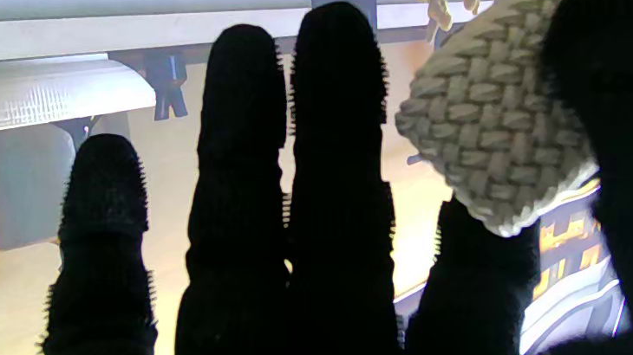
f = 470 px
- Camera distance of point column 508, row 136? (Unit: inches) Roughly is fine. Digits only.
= 4
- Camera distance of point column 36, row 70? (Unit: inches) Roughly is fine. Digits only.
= 13
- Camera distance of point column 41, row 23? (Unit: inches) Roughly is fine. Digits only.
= 13
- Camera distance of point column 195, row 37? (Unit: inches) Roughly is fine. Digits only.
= 15
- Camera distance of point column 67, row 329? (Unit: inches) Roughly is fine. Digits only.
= 4
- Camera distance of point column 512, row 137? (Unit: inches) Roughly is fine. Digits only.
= 4
